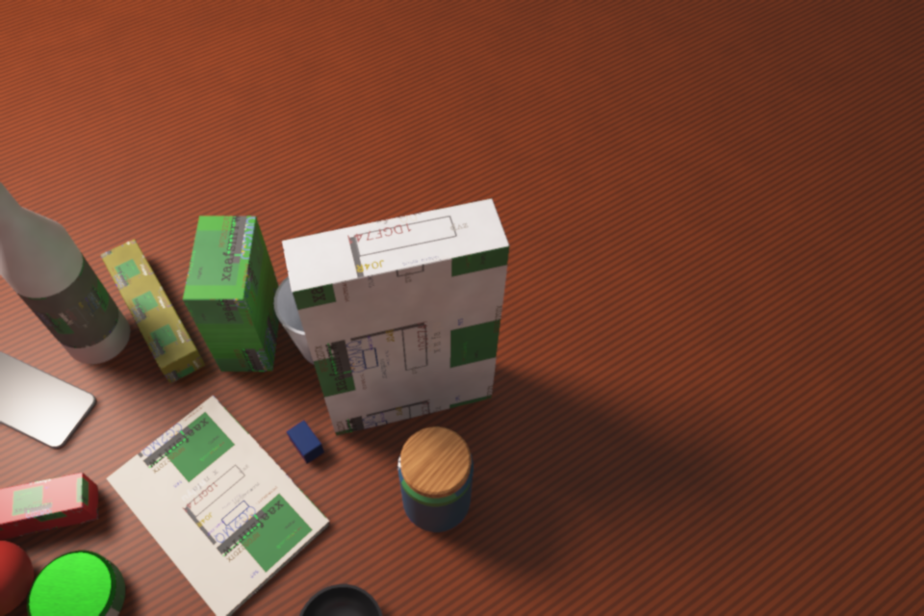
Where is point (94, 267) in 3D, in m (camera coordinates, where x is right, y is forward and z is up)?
(-0.474, 1.021, 0.053)

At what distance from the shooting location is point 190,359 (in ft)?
3.03

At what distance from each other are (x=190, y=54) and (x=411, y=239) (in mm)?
752

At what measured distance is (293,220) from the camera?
1.07m

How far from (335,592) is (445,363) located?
0.26 meters

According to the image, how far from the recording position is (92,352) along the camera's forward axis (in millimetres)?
928

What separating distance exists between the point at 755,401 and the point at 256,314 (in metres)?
0.59

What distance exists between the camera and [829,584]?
2.732 ft

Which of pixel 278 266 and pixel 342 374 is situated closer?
pixel 342 374

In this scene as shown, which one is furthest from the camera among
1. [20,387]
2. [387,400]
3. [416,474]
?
[20,387]

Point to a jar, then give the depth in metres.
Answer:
(436, 478), 0.753 metres

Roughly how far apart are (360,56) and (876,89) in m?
0.80

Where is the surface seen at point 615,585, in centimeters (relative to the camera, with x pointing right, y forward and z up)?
(16.1, 82.8, -29.1)

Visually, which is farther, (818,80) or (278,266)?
(818,80)

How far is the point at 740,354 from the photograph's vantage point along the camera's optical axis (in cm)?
97.3

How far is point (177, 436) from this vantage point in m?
0.89

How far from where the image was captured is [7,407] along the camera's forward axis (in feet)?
2.98

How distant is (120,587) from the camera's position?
31.49 inches
